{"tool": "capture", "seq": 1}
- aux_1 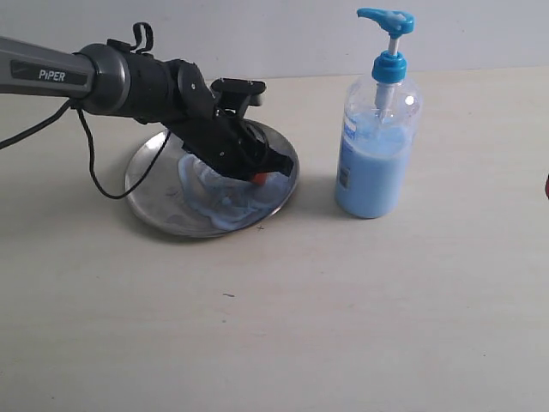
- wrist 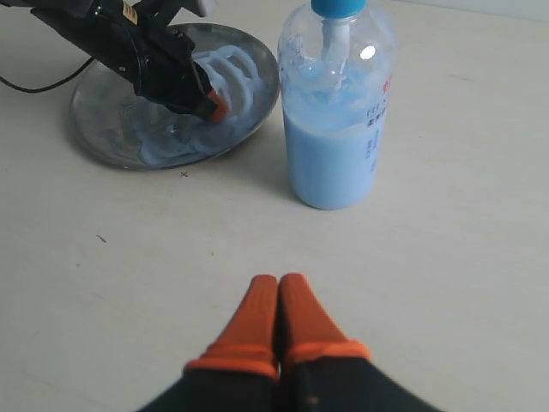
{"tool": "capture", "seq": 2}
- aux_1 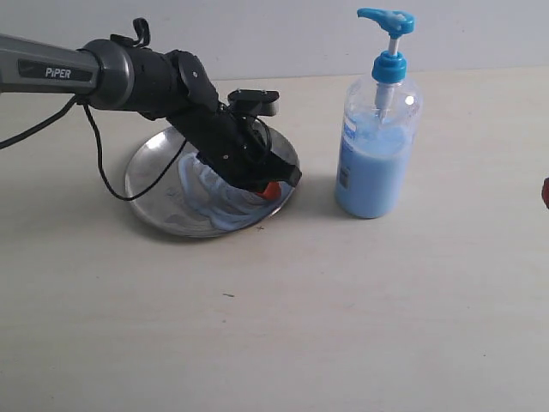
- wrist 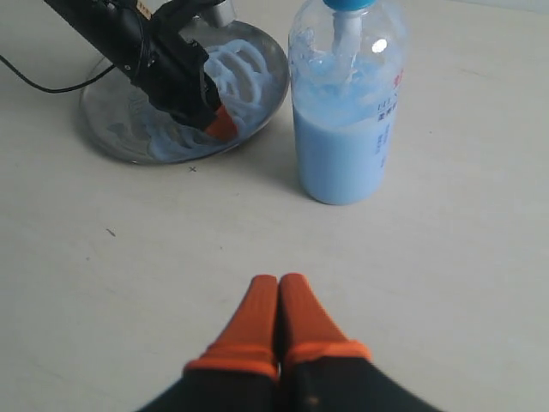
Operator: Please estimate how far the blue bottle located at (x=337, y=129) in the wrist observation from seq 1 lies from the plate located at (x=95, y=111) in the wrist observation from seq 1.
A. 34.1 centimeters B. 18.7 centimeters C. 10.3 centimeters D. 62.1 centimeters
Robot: A.
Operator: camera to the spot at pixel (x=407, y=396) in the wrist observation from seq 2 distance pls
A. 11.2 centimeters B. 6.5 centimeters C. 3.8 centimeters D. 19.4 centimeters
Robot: B.
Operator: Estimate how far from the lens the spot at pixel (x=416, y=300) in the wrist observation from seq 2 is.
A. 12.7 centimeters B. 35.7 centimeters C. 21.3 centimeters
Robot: B.
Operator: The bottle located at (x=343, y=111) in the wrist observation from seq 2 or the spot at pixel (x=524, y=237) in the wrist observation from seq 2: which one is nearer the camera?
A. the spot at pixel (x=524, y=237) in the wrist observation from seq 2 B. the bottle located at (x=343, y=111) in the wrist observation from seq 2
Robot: B.
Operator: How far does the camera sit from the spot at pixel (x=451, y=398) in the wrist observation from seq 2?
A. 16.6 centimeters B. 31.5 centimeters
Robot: B.
